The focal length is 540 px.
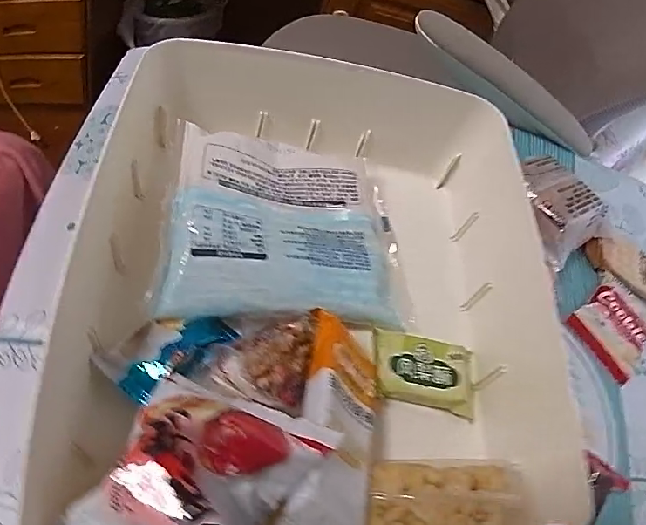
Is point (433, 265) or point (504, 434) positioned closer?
point (504, 434)

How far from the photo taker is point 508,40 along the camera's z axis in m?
0.853

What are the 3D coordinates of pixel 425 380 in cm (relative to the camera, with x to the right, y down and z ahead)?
(6.0, 6.8, 30.3)

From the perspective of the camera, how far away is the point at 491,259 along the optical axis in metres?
0.341

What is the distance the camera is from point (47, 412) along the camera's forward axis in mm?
192

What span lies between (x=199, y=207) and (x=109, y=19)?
114.3 cm

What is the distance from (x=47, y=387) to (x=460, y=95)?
1.031 feet

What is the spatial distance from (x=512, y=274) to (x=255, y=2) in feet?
4.458

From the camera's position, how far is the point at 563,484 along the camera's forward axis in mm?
226

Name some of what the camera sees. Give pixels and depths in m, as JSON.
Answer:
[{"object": "bin", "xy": [493, 218], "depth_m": 0.347}, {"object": "grey chair", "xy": [642, 0], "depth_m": 0.593}, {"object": "green packet", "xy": [425, 375], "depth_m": 0.305}, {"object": "puffs", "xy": [441, 523], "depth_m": 0.234}]

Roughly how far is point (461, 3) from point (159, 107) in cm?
86.3

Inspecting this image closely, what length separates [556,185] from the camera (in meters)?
0.404

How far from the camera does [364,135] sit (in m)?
0.395

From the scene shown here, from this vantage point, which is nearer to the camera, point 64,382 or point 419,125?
point 64,382

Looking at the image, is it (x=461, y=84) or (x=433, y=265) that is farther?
(x=461, y=84)

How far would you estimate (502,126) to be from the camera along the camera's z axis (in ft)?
1.172

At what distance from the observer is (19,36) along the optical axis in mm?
1015

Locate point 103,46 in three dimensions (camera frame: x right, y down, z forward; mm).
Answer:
(-535, -557, 1173)
